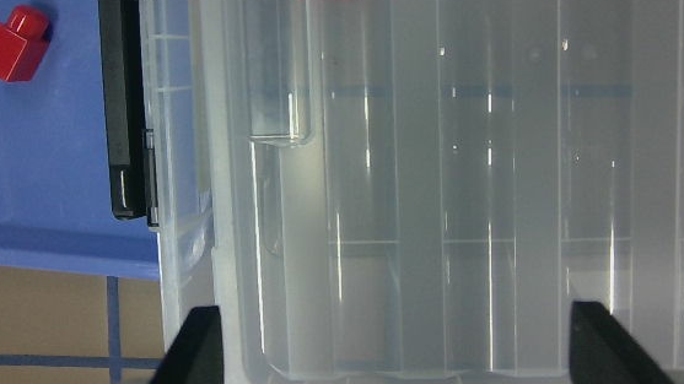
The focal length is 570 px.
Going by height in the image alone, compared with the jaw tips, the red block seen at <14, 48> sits higher.
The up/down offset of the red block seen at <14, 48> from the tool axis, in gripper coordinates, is 3.0 inches up.
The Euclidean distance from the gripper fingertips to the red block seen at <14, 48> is 15.5 inches.
